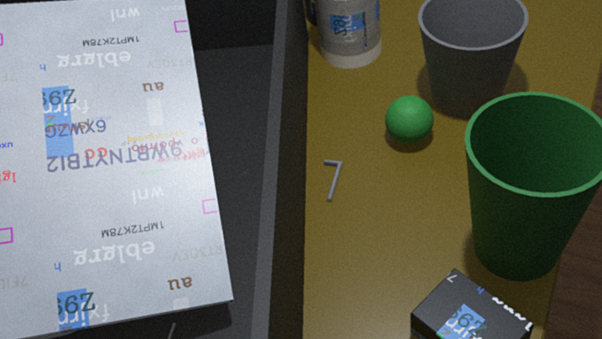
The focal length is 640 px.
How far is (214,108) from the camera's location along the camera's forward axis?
1.924ft

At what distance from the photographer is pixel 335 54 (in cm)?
59.5

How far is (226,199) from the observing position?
0.514 meters

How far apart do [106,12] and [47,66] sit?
0.060 meters

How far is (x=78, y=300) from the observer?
40.7 cm

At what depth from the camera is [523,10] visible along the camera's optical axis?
492mm

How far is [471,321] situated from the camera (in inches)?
15.43

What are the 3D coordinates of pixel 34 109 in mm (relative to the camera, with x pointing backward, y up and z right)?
(-448, 42, -184)

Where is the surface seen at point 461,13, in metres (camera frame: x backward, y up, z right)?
(-0.537, 0.133, 0.136)

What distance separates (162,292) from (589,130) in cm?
28.7

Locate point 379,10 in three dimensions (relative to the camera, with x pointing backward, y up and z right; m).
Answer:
(-0.577, 0.145, 0.071)

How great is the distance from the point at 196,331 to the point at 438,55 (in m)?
0.272

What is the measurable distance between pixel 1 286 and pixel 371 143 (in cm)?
29.4

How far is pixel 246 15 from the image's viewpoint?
61.2 cm

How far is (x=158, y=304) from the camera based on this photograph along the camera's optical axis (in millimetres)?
414

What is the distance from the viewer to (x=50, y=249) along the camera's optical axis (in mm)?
416
